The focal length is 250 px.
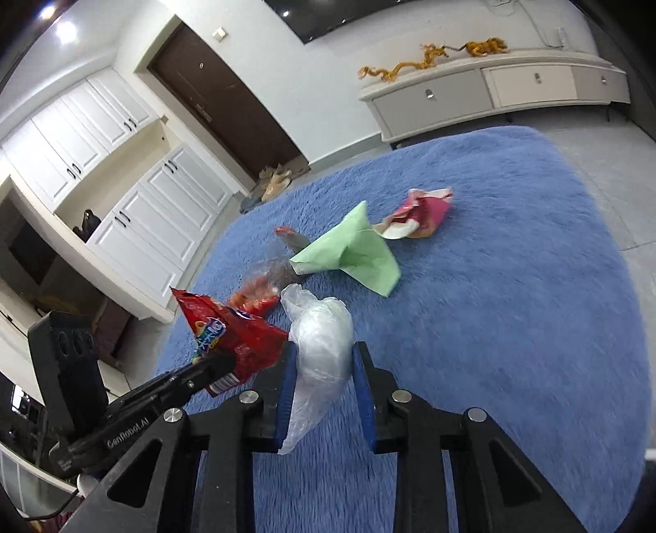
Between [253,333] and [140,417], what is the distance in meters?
0.095

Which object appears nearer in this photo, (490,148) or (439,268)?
(439,268)

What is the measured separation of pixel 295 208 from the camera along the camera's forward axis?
362mm

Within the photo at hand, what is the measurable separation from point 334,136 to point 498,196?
153.5 centimetres

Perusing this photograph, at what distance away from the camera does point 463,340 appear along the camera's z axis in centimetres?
13.2

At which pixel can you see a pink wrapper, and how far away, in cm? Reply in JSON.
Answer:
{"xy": [422, 213], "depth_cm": 18.0}

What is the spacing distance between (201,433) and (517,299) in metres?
0.173

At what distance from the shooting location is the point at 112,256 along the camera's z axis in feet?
4.387

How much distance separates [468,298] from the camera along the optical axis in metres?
0.144

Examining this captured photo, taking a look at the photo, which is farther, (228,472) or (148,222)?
(148,222)

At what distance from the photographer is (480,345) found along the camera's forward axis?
124 mm

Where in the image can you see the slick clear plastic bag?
[322,340]

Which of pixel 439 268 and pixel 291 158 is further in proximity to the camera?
pixel 291 158

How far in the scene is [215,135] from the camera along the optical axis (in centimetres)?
210.0

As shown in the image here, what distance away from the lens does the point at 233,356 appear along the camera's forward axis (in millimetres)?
164

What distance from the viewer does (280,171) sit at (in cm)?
201.6

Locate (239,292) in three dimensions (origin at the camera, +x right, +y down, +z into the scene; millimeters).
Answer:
(-91, 7, 263)

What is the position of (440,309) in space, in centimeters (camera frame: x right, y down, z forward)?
(7.7, 1.5, 15.3)

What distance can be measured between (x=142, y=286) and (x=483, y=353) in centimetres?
203.5
